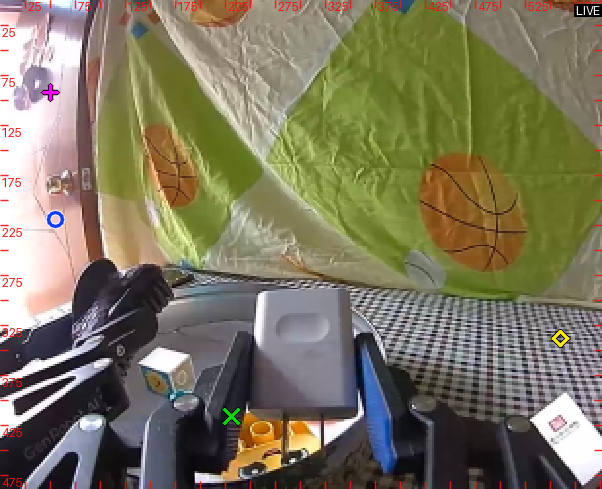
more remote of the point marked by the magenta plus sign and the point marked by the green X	point marked by the magenta plus sign
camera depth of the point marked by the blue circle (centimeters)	72.6
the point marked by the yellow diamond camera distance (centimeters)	28.8
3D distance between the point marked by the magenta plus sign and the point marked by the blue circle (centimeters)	37.3
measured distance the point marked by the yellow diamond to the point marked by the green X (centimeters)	40.1
